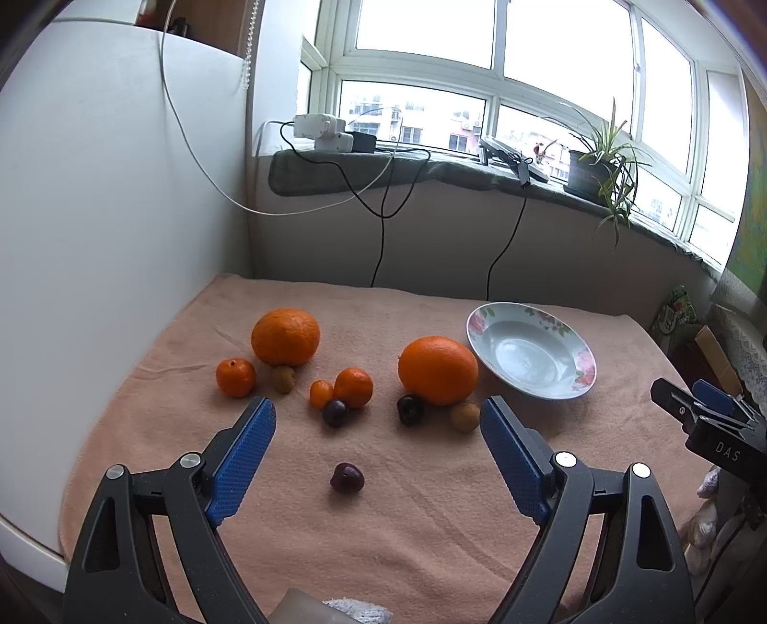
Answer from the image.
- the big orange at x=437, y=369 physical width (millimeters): 75
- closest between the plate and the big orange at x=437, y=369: big orange
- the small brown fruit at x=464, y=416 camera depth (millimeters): 241
